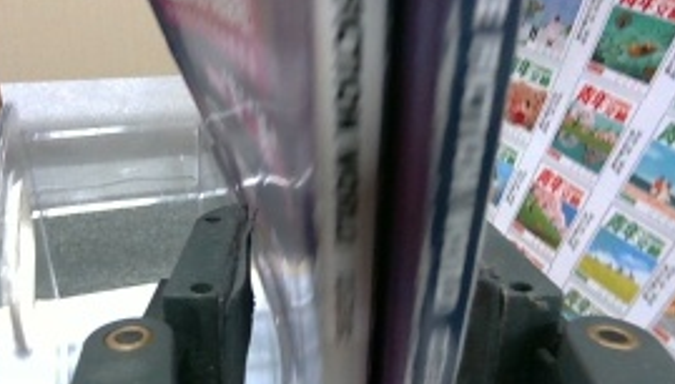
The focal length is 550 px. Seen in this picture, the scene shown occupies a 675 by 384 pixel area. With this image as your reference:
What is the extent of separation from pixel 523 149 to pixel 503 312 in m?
0.174

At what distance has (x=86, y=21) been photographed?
127.3 centimetres

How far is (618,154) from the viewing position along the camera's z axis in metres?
0.206

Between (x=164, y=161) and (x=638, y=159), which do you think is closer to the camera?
(x=638, y=159)

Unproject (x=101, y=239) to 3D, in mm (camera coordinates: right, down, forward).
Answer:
(-601, 121, 1336)

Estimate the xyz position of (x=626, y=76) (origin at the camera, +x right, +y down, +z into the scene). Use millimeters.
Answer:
(101, -40, 201)

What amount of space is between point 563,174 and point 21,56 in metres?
1.373

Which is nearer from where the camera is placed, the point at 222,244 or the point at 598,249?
the point at 222,244

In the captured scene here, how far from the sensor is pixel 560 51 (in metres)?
0.218

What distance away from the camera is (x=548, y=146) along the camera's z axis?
22.9 centimetres

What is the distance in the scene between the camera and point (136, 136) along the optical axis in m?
0.235

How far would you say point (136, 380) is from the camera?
0.059 m

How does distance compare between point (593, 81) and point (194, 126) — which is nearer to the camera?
point (593, 81)

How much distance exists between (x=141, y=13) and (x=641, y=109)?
1.330 metres

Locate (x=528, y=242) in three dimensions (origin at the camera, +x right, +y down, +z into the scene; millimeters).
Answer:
(82, 22, 242)

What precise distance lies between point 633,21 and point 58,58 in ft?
4.518

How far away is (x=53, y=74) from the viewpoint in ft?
4.290

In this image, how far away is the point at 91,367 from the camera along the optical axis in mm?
61

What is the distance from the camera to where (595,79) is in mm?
209

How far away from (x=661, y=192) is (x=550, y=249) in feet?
0.163

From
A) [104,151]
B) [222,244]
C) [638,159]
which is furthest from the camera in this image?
[104,151]

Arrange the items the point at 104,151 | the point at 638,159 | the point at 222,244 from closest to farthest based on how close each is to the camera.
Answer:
the point at 222,244
the point at 638,159
the point at 104,151
